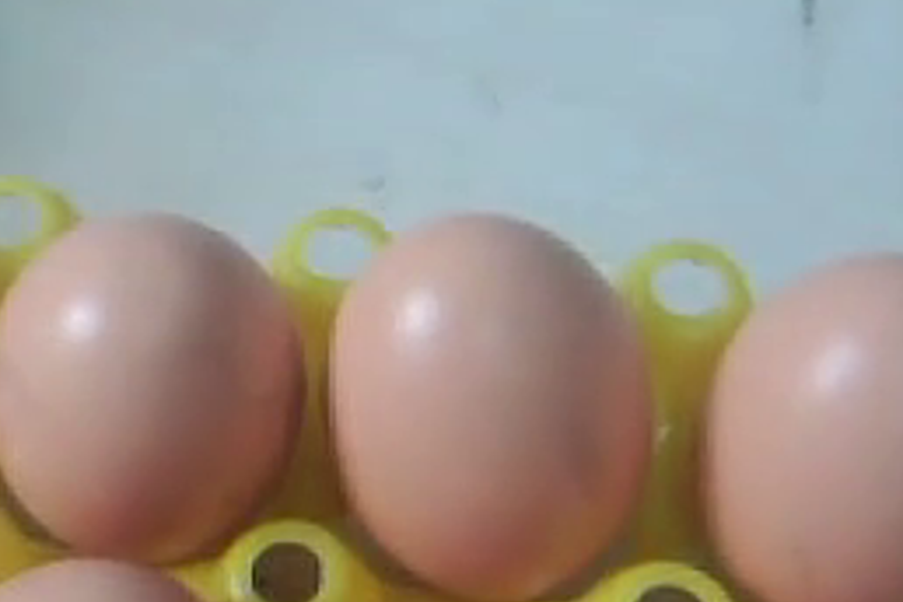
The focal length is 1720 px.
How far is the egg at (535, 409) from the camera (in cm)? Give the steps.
Physical size ≈ 3.9 cm
Endpoints: (330, 409), (649, 409)
Size in pixels = 649 - 330 = 319 px
Distance = focal length · physical size / size in pixels = 1720 · 3.9 / 319 = 21.0 cm
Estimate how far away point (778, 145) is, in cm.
29.4
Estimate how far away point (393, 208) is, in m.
0.293
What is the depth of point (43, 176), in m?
0.298
